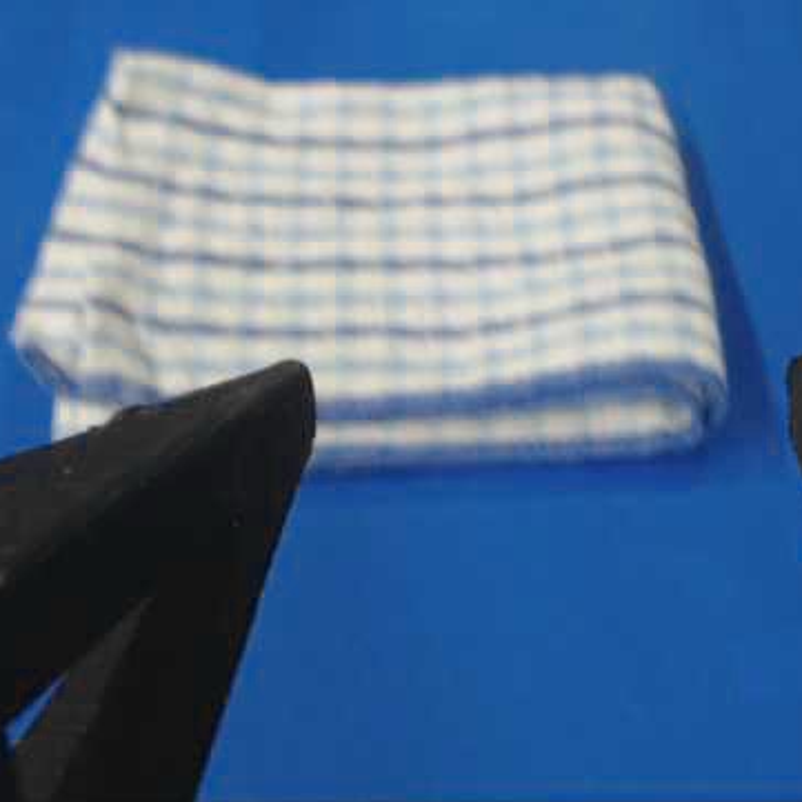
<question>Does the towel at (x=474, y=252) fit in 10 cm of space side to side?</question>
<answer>no</answer>
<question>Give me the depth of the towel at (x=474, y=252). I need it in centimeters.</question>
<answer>About 39.9 cm.</answer>
